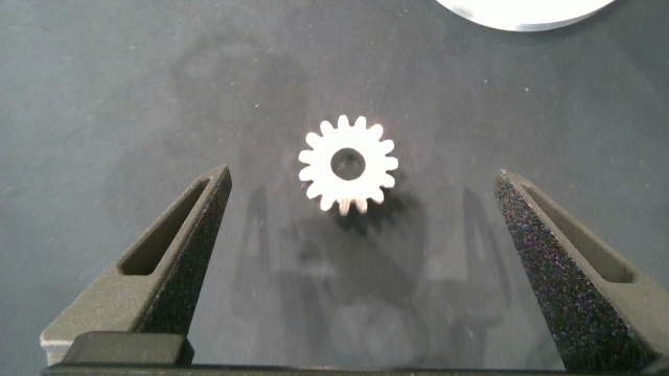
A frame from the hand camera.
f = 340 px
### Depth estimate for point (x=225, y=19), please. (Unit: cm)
The range from the camera to point (x=225, y=19) is 17.7 centimeters.

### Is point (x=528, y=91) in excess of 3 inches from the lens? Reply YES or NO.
YES

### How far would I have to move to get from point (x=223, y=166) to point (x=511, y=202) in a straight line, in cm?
The distance of point (x=223, y=166) from point (x=511, y=202) is about 10.1 centimeters.

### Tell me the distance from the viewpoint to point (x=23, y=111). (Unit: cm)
The range from the camera to point (x=23, y=111) is 17.5 centimeters.

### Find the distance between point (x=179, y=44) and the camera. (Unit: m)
Measured from the camera, point (x=179, y=44) is 0.176 meters away.

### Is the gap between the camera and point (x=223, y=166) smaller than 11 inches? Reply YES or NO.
YES

